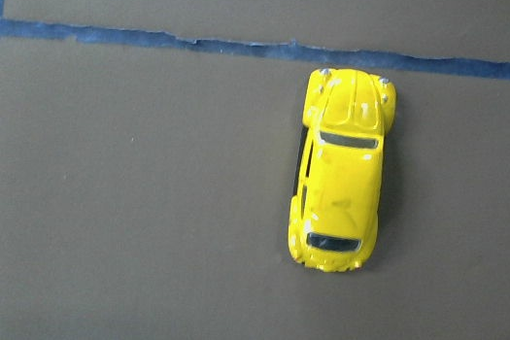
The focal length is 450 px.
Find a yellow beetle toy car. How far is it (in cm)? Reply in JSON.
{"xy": [348, 115], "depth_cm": 21.4}
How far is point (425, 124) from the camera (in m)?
0.242
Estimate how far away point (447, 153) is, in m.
0.243
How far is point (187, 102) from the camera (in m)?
0.237
